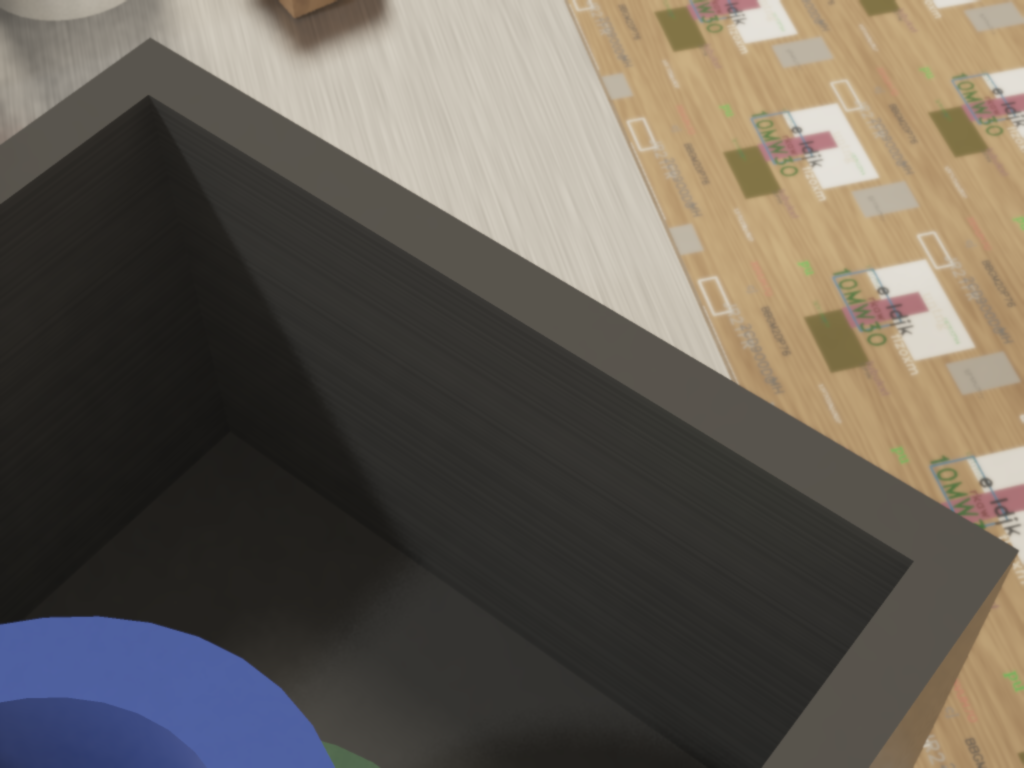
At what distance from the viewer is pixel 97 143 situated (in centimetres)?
31.5

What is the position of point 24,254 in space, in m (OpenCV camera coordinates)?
(-0.096, -0.026, 0.315)

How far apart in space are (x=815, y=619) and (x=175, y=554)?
0.173 m

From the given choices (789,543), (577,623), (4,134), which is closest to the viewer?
(789,543)

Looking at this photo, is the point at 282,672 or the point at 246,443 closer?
the point at 282,672

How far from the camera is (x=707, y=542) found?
0.961 feet

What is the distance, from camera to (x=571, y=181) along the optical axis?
473 millimetres

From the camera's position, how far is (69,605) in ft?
1.255

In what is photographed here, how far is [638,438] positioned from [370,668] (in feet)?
0.389

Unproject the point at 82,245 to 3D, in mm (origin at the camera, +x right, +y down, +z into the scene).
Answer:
(-88, -29, 328)

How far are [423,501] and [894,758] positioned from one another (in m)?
0.133

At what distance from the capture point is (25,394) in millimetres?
337

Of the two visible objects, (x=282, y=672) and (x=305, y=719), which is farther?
(x=282, y=672)

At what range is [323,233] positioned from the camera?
1.020 feet

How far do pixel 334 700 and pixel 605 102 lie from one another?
0.708ft

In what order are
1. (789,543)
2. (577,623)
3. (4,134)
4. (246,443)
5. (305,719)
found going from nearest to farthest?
(305,719), (789,543), (577,623), (246,443), (4,134)

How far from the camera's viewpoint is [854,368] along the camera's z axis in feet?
5.056

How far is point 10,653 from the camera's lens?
0.879 ft

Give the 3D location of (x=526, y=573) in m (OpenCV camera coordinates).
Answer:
(0.003, 0.042, 0.353)

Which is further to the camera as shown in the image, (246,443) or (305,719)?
(246,443)

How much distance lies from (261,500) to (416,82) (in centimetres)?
16.2

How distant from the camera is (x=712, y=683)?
1.079 feet

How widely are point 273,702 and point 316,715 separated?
112 mm
